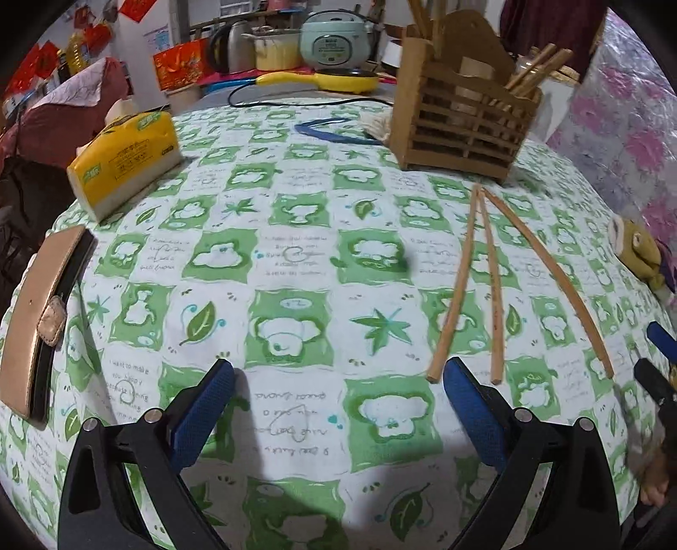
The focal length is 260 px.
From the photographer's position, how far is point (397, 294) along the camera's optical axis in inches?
5.82

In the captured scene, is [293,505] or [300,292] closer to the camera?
[293,505]

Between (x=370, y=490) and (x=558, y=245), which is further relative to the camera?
(x=558, y=245)

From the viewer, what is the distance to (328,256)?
0.16 meters

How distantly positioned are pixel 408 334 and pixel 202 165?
0.818 feet

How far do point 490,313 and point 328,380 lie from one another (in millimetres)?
109

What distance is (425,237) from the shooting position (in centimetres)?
17.8

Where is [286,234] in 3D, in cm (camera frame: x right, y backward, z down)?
(-3.5, -16.7, -3.5)

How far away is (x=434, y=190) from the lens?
22.0cm

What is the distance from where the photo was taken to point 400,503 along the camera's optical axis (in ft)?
0.27

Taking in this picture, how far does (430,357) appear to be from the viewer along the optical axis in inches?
4.99

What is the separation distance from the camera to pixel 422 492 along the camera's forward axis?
0.09m

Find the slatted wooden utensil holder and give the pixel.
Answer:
(460, 123)

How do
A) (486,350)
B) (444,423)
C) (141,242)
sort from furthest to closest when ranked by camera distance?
1. (141,242)
2. (486,350)
3. (444,423)

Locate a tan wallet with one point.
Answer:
(38,321)

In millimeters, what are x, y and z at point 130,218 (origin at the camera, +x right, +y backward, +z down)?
(-186, -170, -63)

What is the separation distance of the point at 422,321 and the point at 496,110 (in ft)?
0.75

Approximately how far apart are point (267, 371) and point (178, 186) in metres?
0.20

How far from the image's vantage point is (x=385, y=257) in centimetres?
16.3

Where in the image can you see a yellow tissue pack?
(126,160)
